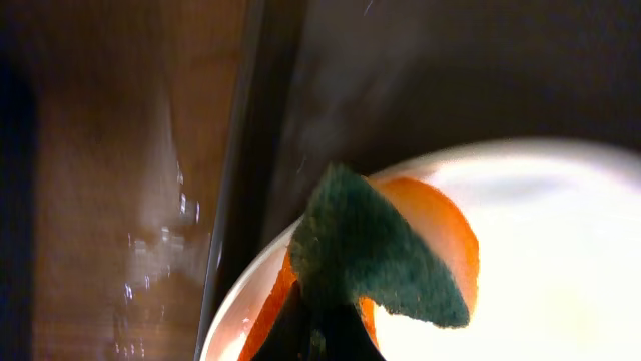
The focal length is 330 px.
Tell me the distance from the camera to the spot at pixel (433, 61). Answer in cm.
approx. 9.7 cm
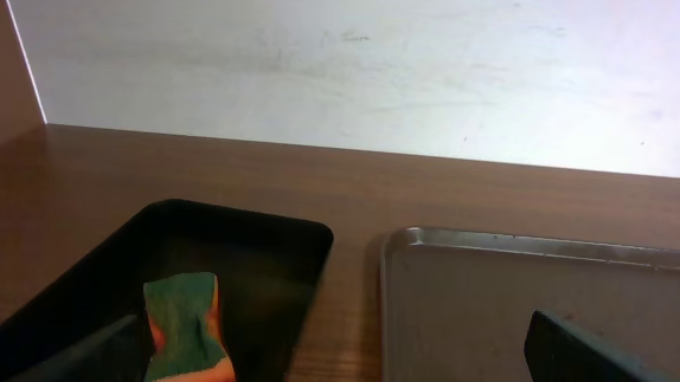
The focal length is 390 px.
Tell me the distance from the camera to the spot at pixel (650, 62). Answer in cm.
approx. 53.0 cm
